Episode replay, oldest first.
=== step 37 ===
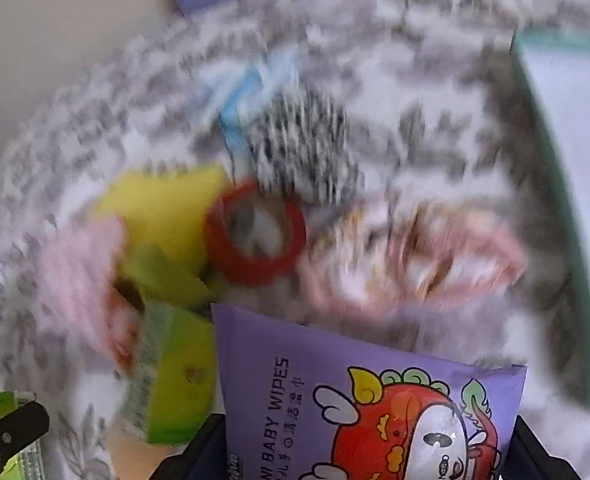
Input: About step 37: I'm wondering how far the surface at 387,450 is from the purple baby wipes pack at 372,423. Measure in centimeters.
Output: 0.8
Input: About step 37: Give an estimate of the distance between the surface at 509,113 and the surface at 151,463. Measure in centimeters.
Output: 29.6
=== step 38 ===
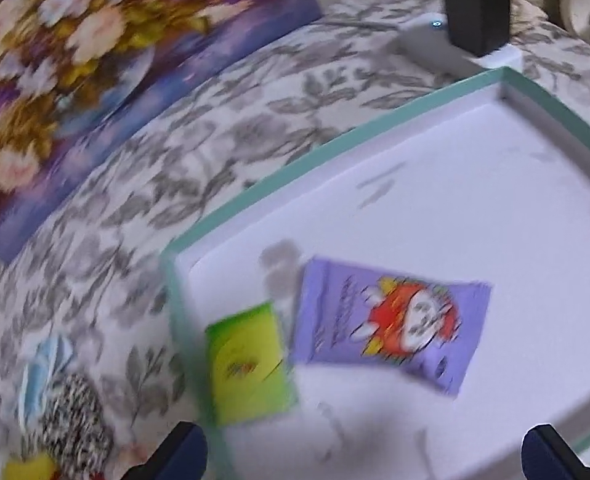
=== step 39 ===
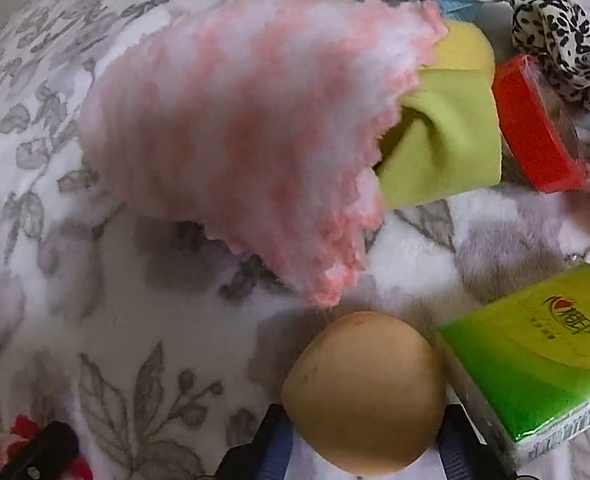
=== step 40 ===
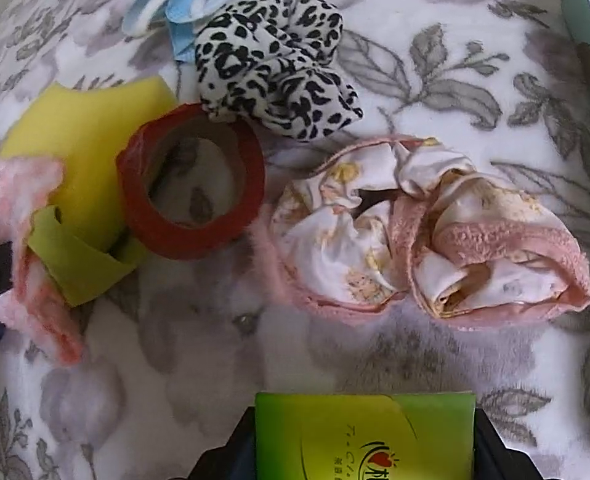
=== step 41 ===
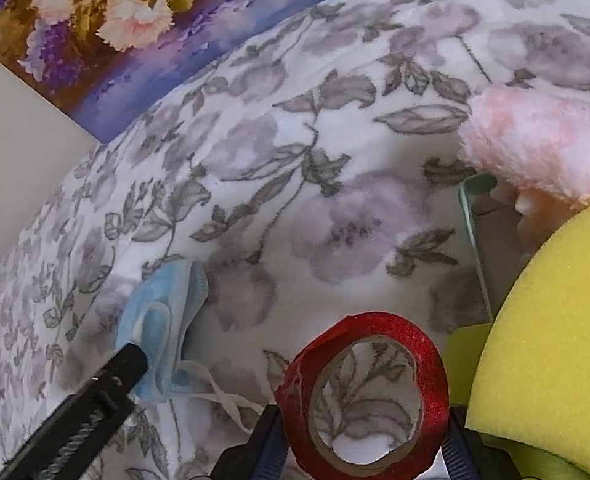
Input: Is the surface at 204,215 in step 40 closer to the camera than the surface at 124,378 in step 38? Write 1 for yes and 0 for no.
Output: 1
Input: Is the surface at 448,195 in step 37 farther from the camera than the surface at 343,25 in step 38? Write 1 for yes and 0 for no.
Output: 0
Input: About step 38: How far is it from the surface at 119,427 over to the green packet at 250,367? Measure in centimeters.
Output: 14.6
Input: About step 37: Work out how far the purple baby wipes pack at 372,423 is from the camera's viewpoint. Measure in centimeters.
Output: 8.3
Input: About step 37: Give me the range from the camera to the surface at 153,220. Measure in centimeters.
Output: 21.2
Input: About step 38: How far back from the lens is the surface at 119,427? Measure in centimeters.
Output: 24.9
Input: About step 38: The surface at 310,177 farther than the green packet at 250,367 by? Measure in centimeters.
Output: 7.1
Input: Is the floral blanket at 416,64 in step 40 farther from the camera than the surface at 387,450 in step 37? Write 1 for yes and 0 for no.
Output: 1
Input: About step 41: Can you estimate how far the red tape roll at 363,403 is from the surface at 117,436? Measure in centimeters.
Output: 20.7
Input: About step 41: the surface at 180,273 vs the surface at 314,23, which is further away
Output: surface at 314,23
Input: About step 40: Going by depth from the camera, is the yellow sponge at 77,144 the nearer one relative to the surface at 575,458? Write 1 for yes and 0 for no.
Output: 0
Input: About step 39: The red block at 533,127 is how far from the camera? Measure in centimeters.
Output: 10.1
